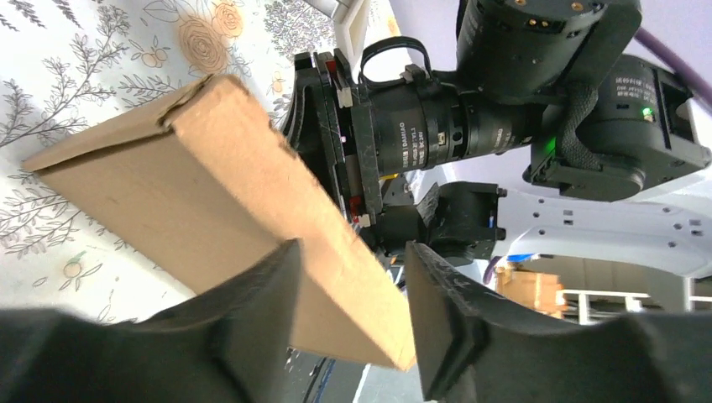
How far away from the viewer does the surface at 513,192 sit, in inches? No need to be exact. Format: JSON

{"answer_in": 15}

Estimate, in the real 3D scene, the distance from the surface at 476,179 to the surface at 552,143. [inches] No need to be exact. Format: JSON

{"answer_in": 21}

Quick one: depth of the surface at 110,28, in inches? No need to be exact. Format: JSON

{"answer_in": 9}

